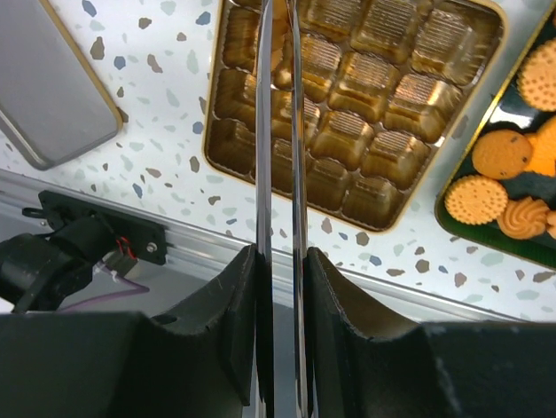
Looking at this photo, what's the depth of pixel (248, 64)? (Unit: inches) 11.2 in
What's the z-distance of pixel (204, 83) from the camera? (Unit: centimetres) 33.7 cm
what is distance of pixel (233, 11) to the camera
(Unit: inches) 9.7 in
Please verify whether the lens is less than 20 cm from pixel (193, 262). no
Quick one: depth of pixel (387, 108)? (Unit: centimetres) 27.7 cm
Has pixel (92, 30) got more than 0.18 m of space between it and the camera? yes
